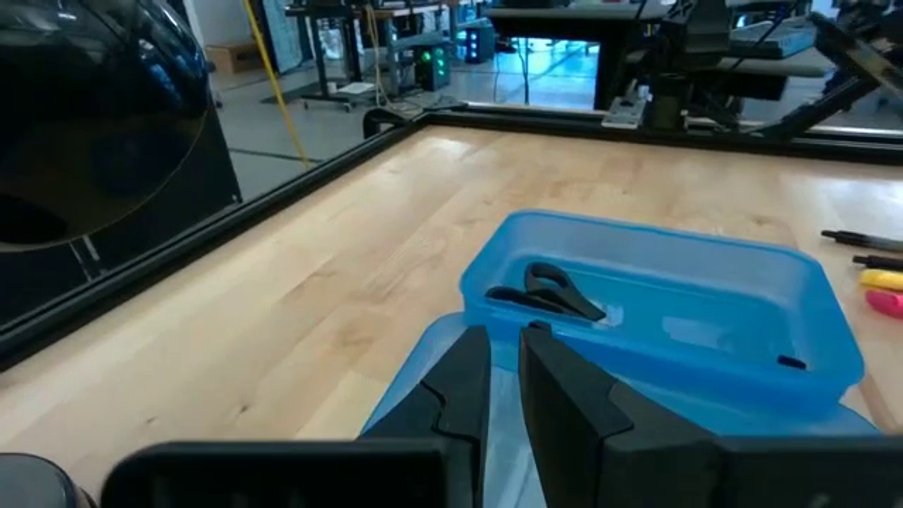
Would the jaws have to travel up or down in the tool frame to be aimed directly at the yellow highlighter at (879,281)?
It's down.
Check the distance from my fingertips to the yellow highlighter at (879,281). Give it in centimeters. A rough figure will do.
Around 39 centimetres to the yellow highlighter at (879,281).
